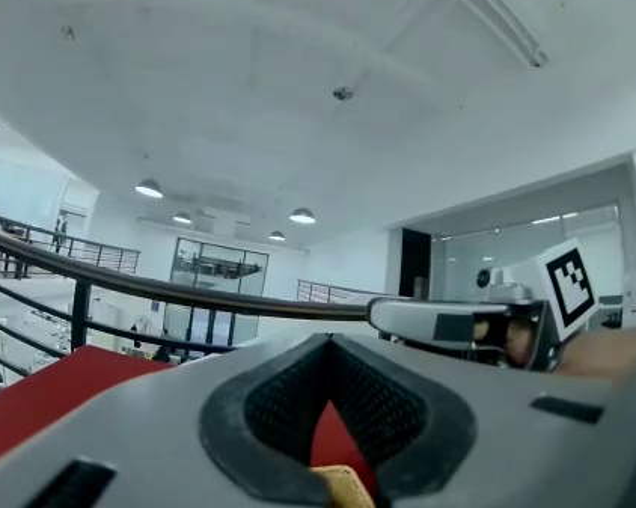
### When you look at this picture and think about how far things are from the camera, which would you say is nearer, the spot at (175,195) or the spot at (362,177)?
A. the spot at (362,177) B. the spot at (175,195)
A

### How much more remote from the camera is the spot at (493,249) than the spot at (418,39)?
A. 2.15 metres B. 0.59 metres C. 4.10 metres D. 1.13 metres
A

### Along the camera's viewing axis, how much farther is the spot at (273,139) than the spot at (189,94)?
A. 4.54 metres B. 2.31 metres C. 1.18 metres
C

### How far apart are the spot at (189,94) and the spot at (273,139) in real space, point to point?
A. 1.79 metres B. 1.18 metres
A

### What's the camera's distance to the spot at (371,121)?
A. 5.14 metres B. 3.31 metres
B

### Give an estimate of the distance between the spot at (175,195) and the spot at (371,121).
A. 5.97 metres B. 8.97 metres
A

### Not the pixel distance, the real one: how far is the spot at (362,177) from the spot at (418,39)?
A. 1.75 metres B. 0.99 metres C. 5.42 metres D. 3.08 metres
D

